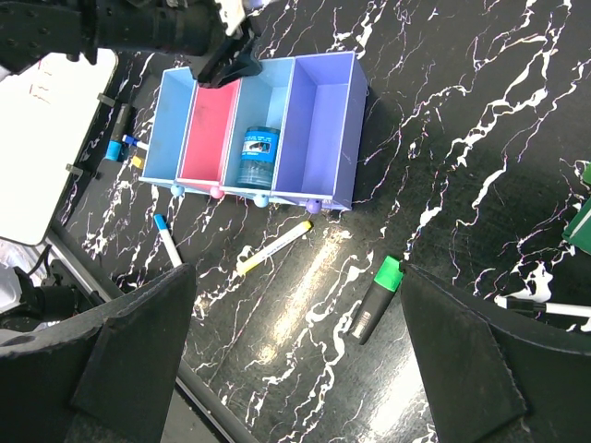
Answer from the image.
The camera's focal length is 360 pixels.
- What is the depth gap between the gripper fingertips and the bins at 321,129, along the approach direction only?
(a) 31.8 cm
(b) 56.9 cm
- (a) 31.8 cm
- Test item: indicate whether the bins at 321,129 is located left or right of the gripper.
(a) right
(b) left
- (a) right
